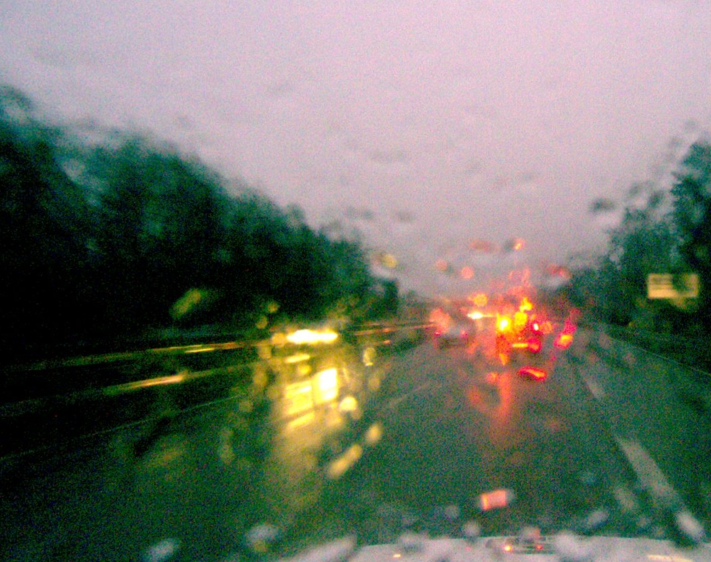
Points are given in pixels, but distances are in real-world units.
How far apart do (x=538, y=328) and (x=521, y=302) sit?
3.28ft

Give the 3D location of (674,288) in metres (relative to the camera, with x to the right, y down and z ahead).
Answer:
(22.15, 0.35, 38.25)

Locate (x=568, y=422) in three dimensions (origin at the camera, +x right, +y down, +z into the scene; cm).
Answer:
(281, 187, 754)

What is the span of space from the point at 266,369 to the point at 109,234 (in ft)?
73.0

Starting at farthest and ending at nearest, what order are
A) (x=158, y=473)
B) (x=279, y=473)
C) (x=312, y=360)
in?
(x=312, y=360), (x=158, y=473), (x=279, y=473)

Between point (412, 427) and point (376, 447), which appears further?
point (412, 427)

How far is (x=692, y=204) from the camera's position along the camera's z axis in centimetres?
3752

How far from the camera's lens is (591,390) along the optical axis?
10529 millimetres

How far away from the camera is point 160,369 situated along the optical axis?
12.8m

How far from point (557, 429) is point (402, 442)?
2036mm

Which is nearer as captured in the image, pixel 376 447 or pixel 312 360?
pixel 376 447

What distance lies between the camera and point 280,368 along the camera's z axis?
57.3 ft

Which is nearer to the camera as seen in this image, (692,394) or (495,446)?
(495,446)

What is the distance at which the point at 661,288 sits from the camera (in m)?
38.5

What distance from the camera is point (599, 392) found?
34.1 feet

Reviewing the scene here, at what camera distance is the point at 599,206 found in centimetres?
4000

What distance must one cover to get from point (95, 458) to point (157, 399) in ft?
14.5

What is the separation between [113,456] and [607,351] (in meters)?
38.0

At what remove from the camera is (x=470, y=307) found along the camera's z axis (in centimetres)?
2812

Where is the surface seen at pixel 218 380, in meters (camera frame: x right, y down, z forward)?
(-3.00, 2.30, 15.48)

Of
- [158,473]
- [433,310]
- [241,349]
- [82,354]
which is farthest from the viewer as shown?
[433,310]

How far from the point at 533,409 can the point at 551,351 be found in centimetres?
987

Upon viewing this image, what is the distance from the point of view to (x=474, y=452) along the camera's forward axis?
6446 millimetres
